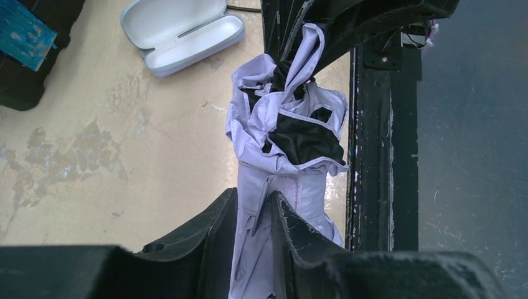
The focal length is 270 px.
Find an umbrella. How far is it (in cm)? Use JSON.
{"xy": [284, 124], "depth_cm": 14.4}
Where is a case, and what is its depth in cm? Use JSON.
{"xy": [180, 30], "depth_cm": 48.8}
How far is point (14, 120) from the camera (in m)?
0.436
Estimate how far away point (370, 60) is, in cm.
49.6
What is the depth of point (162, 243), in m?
0.077
